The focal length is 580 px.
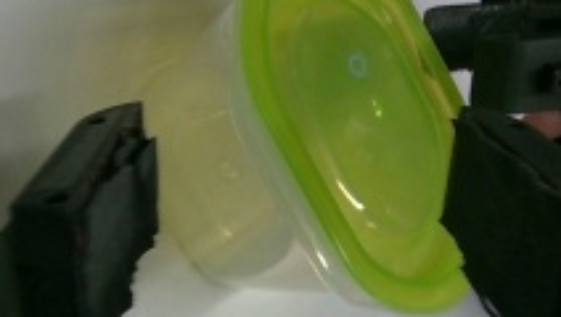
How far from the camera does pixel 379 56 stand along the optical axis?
169mm

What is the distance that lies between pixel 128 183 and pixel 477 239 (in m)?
0.06

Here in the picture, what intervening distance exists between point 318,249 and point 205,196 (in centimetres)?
5.4

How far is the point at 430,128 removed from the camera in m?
0.18

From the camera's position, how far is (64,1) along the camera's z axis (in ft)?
0.52

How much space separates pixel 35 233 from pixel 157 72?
0.369 feet

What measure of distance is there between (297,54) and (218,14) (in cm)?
8.4

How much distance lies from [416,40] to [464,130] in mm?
90

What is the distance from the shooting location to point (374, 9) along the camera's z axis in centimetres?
17.4

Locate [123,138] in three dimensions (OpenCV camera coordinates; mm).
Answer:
(-26, -3, 92)

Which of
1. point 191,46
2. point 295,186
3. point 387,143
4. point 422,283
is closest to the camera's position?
point 295,186

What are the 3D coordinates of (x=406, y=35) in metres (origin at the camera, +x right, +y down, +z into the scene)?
(0.039, -0.039, 0.181)

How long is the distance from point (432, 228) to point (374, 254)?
3.2 cm

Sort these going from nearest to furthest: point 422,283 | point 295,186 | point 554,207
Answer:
point 554,207 → point 295,186 → point 422,283

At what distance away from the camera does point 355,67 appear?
0.520ft

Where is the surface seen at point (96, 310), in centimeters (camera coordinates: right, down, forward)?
(-2.6, 2.1, 7.9)

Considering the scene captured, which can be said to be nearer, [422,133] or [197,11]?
[422,133]

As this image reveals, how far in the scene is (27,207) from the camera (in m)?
0.07

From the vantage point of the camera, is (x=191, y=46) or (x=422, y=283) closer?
(x=422, y=283)

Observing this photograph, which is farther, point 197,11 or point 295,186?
point 197,11

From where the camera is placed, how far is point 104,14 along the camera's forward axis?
169 mm

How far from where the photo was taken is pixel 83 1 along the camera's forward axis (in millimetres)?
164

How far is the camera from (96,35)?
0.538 feet
